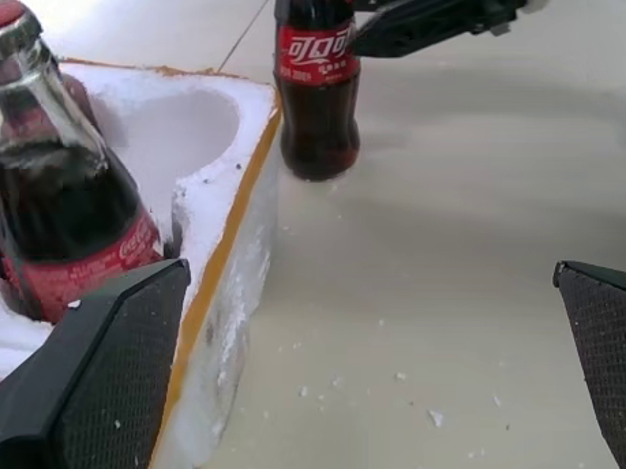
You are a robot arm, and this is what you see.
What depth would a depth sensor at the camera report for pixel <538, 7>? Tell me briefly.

290 mm or so.

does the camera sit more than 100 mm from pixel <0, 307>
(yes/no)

Yes.

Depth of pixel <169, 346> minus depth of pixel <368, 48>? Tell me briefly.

About -215 mm.

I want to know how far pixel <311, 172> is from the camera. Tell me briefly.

Roughly 362 mm.

